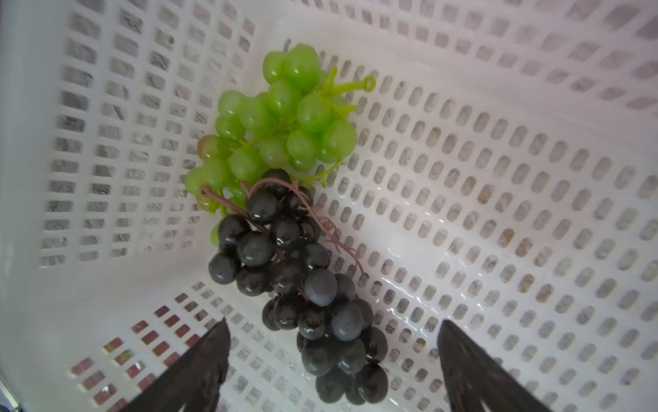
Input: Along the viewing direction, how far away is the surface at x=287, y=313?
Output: around 13.9 centimetres
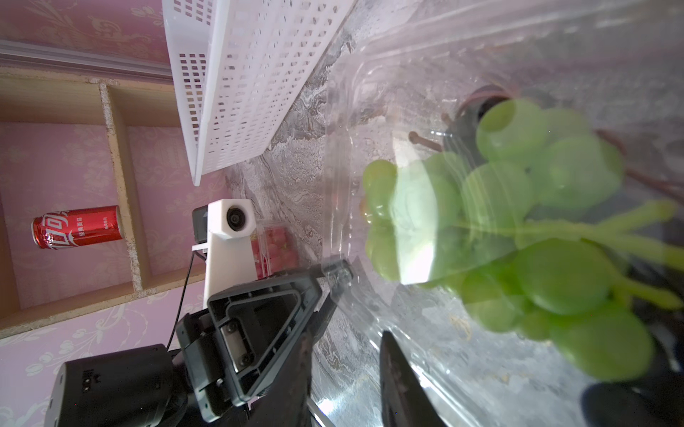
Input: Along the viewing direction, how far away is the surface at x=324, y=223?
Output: around 27.3 centimetres
